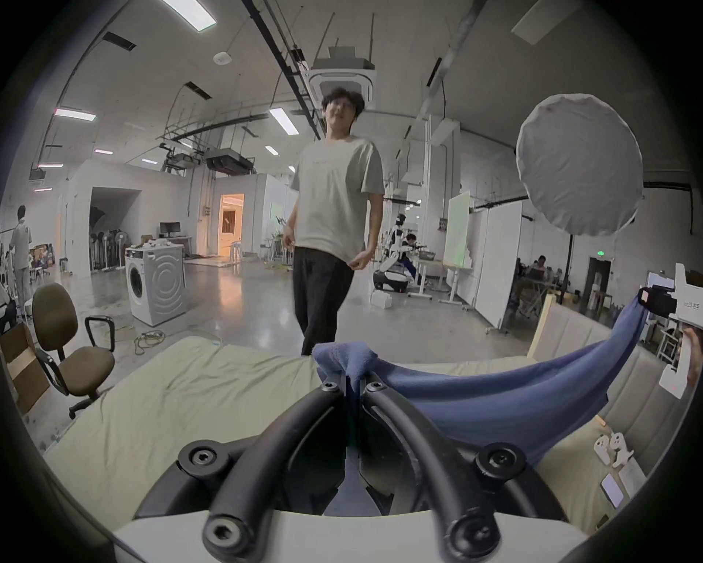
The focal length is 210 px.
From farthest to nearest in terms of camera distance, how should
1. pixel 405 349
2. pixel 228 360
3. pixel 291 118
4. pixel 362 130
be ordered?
pixel 362 130, pixel 291 118, pixel 405 349, pixel 228 360

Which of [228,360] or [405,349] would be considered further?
[405,349]

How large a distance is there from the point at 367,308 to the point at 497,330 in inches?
77.69

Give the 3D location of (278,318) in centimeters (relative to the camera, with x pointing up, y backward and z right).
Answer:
(-44.1, -243.3, -89.9)

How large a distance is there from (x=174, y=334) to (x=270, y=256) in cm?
491.1

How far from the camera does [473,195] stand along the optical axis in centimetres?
559.1

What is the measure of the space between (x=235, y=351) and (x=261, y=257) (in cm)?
612.9

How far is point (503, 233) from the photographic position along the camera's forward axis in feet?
7.82

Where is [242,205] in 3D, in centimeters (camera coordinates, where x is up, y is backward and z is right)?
(264.9, -626.6, -378.8)

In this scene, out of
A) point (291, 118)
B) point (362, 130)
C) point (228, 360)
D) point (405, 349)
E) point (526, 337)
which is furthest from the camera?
point (362, 130)

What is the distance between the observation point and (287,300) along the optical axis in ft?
10.31

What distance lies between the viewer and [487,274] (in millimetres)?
2828

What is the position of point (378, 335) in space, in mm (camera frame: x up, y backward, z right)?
(-578, -2188, 288)

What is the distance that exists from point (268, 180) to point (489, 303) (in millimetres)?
7039

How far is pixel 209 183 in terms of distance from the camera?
225.58 inches

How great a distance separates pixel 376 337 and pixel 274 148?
751.2cm

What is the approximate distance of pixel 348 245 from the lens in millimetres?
997

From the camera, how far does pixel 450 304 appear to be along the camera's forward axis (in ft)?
11.82

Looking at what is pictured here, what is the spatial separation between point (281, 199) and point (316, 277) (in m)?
7.16

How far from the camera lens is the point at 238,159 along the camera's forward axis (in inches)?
204.45

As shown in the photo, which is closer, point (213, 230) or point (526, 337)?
point (526, 337)

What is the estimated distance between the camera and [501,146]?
16.777 ft
